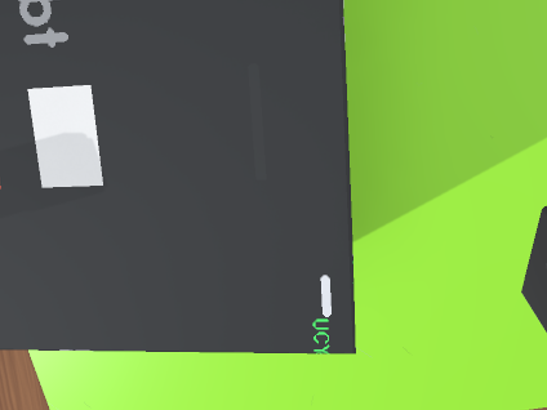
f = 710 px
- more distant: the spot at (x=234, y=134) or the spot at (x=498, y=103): spot at (x=498, y=103)
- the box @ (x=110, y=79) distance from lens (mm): 199
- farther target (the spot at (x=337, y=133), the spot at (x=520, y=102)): spot at (x=520, y=102)
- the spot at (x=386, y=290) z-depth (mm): 315
